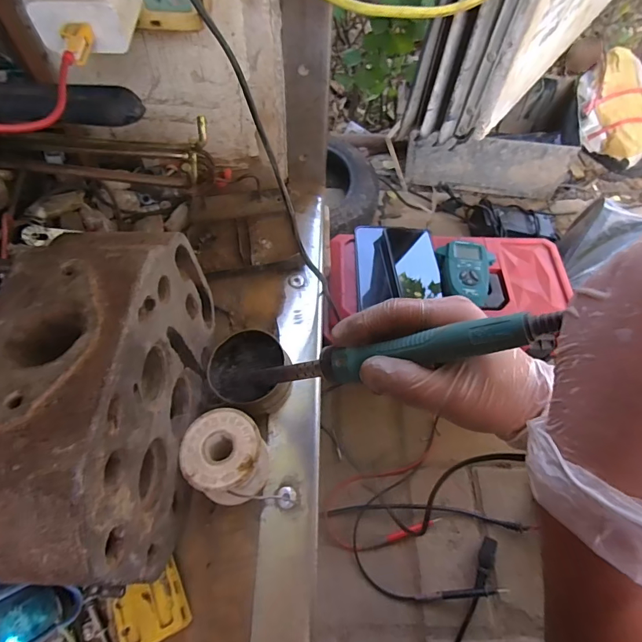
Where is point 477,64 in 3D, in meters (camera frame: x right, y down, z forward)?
(0.169, -0.278, 0.441)

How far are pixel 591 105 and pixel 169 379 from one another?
117.9 cm

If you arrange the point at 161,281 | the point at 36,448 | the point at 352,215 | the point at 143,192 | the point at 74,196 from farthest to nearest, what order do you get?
the point at 352,215
the point at 143,192
the point at 74,196
the point at 161,281
the point at 36,448

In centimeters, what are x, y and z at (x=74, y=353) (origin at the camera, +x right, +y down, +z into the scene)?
(-11.9, 1.5, 20.7)

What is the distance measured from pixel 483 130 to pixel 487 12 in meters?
0.129

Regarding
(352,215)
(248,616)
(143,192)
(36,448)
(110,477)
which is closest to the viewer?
(36,448)

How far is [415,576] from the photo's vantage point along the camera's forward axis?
1.871ft

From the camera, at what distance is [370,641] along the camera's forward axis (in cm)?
54.6

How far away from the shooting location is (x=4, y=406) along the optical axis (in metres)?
0.194

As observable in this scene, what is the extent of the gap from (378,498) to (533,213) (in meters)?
0.629

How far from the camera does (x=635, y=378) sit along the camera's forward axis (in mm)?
124

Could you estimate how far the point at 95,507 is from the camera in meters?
0.191

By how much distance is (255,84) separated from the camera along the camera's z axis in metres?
0.386

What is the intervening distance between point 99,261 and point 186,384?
119 mm

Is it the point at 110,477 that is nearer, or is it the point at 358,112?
the point at 110,477

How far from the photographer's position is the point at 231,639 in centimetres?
28.2

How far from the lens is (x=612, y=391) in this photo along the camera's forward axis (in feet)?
0.428

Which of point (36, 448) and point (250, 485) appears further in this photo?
point (250, 485)

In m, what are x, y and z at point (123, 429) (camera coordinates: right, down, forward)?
(-0.099, 0.054, 0.216)

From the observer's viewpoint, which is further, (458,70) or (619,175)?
(619,175)

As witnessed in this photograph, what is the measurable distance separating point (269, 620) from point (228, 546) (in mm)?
52

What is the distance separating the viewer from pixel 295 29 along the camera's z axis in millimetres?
341

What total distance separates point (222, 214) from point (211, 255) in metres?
0.049
